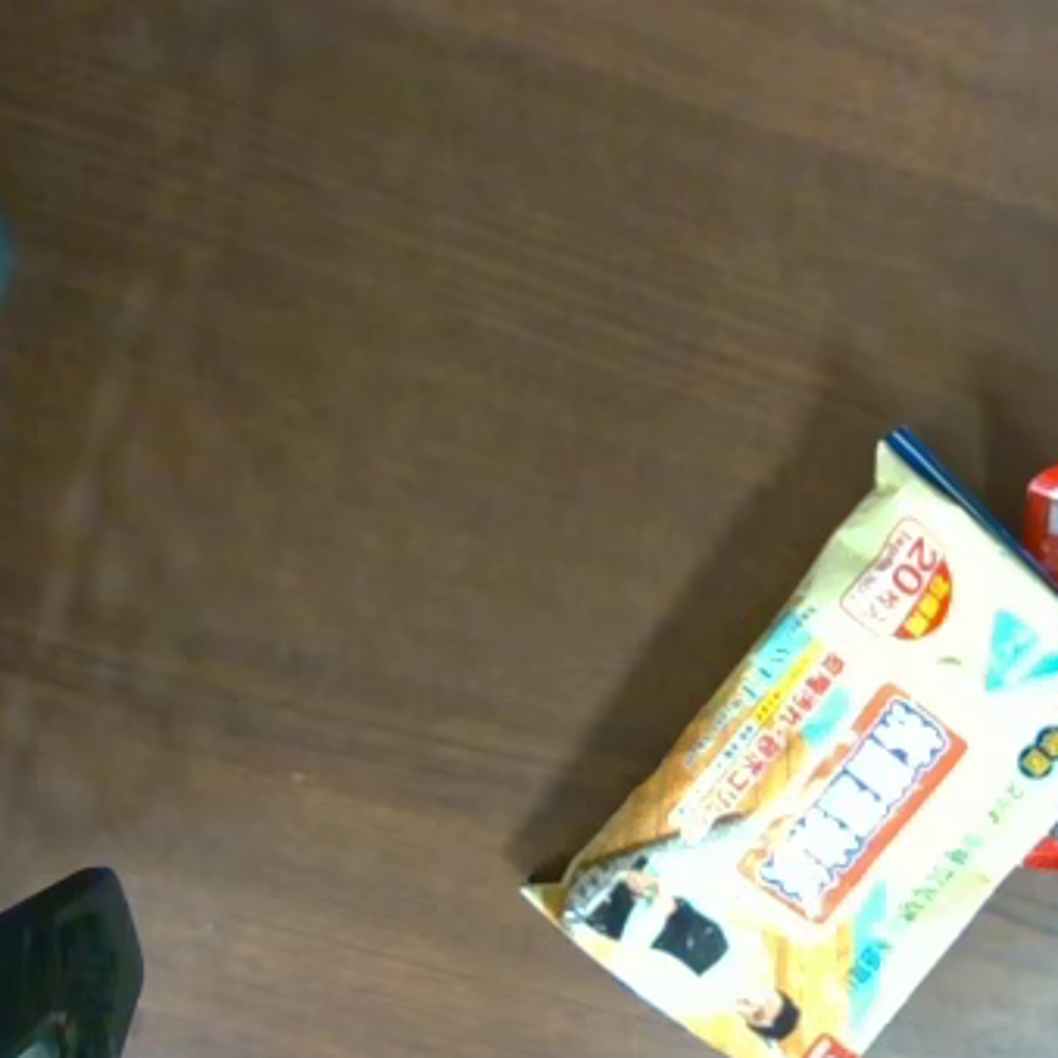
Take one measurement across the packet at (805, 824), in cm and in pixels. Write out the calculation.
Real span ≈ 19.8 cm
Endpoints: (652, 1001), (1032, 566)
Span in pixels = √((1032 − 652)² + (1001 − 566)²) = 578 px
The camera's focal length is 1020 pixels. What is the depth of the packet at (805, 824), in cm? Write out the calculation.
Distance = focal length × real span ÷ span in pixels = 1020 × 19.8 ÷ 578 = 34.9 cm
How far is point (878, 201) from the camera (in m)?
0.381
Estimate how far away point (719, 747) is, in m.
0.344
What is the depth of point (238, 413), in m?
0.362
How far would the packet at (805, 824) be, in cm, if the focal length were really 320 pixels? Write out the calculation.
Distance = focal length × real span ÷ span in pixels = 320 × 19.8 ÷ 578 = 11.0 cm
